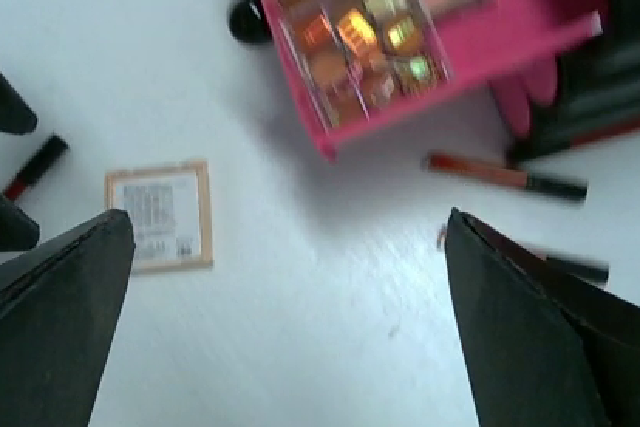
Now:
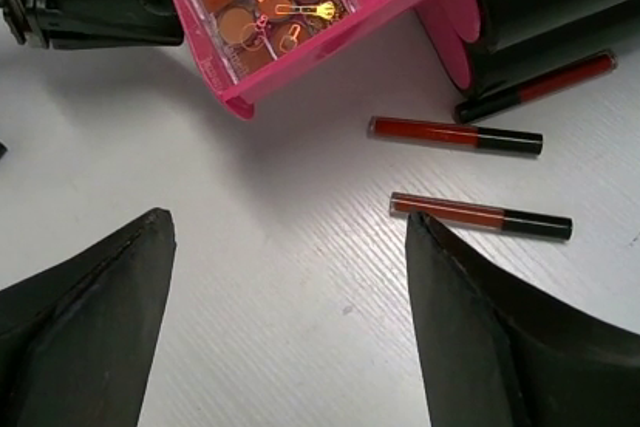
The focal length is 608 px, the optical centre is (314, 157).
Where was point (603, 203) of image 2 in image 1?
[637, 254]
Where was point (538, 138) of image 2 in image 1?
[584, 185]
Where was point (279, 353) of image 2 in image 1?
[325, 369]
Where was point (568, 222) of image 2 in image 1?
[606, 265]
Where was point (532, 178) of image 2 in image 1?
[575, 223]
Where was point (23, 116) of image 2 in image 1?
[85, 116]
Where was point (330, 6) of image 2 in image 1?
[422, 64]
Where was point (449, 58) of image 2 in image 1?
[507, 104]
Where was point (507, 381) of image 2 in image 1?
on the gripper
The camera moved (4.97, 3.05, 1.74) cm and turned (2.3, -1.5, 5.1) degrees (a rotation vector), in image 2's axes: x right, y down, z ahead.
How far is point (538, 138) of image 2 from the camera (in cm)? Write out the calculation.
Same point in image 1: (584, 185)
Lens distortion: small
Without the rotation = (584, 185) rotated by (-2.3, 1.5, -5.1) degrees = (606, 185)
Shift in x = 606 - 538 = 68 px
Pixels from centre = 606 - 314 = 292 px
Depth = (focal length * move right - pixels from centre * move ahead) / shift = (608 * 4.97 - 292 * 1.74) / 68 = (3021.76 - 508.08) / 68 = 2513.68 / 68 = 37.0 cm
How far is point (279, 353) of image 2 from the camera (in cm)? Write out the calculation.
Same point in image 1: (325, 369)
Lens distortion: small
Without the rotation = (325, 369) rotated by (-2.3, 1.5, -5.1) degrees = (361, 394)
Shift in x = 361 - 279 = 82 px
Pixels from centre = 361 - 314 = 47 px
Depth = (focal length * move right - pixels from centre * move ahead) / shift = (608 * 4.97 - 47 * 1.74) / 82 = (3021.76 - 81.78) / 82 = 2939.98 / 82 = 35.9 cm
